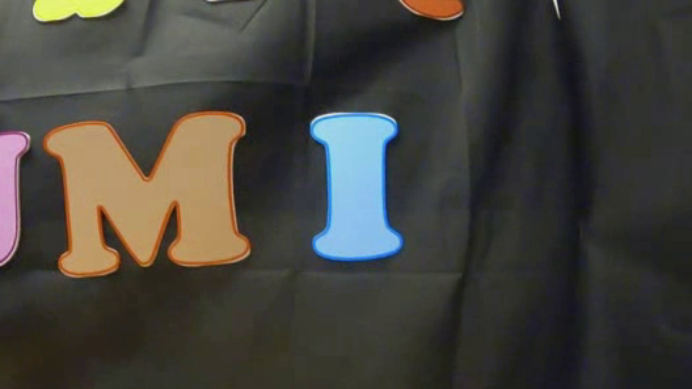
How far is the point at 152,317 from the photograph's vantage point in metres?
0.649

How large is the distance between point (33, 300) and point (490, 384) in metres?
0.882

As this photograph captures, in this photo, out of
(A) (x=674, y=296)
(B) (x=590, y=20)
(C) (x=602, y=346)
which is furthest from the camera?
(B) (x=590, y=20)

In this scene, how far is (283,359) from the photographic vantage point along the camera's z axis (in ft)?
2.194

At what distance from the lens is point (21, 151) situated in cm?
64.3

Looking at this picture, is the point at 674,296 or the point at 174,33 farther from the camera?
the point at 174,33

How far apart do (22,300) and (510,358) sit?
934 millimetres

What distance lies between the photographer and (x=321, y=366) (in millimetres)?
674

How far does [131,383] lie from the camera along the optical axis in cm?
62.9

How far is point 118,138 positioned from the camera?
677 millimetres

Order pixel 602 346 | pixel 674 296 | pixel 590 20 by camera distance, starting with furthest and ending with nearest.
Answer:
pixel 590 20
pixel 602 346
pixel 674 296

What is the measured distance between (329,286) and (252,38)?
0.524 meters

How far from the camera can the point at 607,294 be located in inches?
28.01

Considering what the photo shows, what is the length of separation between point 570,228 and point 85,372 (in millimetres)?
985

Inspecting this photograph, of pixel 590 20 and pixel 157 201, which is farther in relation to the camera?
pixel 590 20

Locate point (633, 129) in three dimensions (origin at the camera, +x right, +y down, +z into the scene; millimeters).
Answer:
(565, -181, 714)

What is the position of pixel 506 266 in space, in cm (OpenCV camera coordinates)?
(29.6, 13.6, 74.3)

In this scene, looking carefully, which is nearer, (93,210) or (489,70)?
(93,210)

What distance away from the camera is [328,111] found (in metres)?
0.743

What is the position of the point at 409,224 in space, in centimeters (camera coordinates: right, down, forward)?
(10.9, 5.5, 73.1)

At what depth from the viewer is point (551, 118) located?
2.673 feet

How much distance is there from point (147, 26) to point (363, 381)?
0.862 m

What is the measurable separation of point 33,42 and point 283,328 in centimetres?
84.1
